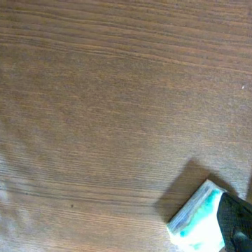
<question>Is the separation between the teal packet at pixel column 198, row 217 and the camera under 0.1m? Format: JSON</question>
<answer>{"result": false}</answer>
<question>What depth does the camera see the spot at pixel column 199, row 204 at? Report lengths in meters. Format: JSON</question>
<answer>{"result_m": 0.249}</answer>
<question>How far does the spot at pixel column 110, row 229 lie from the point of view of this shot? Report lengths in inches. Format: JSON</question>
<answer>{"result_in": 10.6}</answer>
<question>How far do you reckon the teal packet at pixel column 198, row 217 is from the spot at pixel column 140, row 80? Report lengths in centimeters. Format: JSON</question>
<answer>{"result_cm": 15.7}</answer>
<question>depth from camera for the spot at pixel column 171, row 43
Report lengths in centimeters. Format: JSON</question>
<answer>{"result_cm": 22.8}</answer>
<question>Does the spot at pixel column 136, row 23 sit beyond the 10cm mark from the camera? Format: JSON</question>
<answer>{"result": true}</answer>
